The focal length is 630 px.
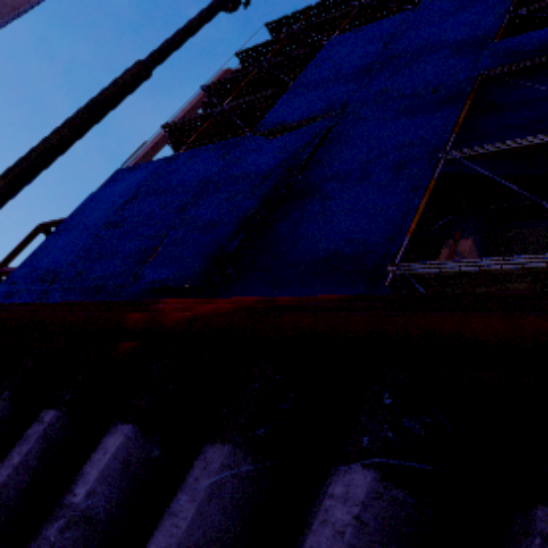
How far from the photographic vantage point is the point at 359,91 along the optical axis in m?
21.2

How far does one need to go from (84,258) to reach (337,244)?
10.1 metres

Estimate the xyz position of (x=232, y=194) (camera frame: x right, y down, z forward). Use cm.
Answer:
(-132, -241, 1874)

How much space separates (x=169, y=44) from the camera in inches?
378

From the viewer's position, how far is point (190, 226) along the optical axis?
1829 centimetres

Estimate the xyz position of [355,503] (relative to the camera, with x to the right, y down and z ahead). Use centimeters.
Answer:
(18, 57, 184)

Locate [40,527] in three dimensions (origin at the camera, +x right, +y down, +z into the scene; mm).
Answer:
(-832, 872, 2271)

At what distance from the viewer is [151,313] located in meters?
3.36

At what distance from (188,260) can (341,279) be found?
433 centimetres

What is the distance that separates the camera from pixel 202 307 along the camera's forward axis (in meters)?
3.33

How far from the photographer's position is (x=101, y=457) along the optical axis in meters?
2.42

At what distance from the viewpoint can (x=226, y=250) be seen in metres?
15.3

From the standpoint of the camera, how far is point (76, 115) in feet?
26.7

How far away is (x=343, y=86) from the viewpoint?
2241cm

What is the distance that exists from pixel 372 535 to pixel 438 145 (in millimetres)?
15258
